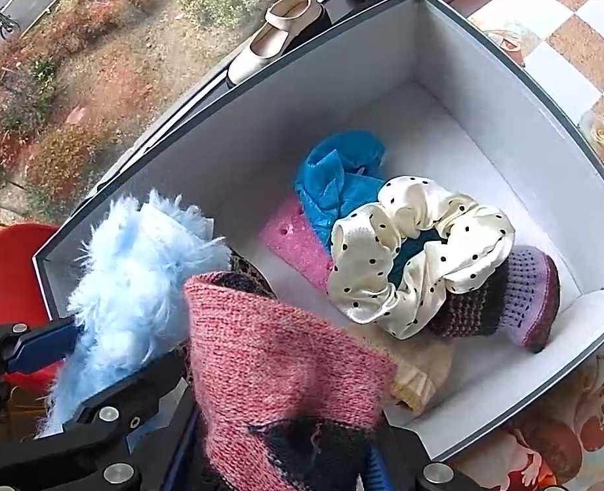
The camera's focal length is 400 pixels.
Query: Say how far the surface at (530, 297) is from the surface at (191, 192).
(1) 365 mm
(2) 212 mm
(3) 123 mm
Result: 2
Query: Report the depth value at the surface at (265, 218).
(1) 284 mm
(2) 142 mm
Result: 1
Query: Next: the surface at (252, 446) or the surface at (530, 297), which is closer to the camera?
(1) the surface at (530, 297)
(2) the surface at (252, 446)
Result: 2
Query: Going by depth from the camera, is the surface at (438, 266) the nearer one relative to the surface at (191, 192)?
(1) Yes
(2) No
Result: 1
Query: Does the surface at (146, 402) appear closer to the camera than the surface at (531, 228) in this picture?
(1) Yes
(2) No
Result: 1
Query: What is the direct line distance between the surface at (146, 402) and the surface at (438, 266)?
(1) 230 mm
(2) 128 mm
(3) 412 mm
Result: 2
Query: Q: distance between the surface at (531, 228) and the surface at (252, 446)?
(1) 242 mm
(2) 126 mm
(3) 65 mm
(4) 466 mm
Result: 1
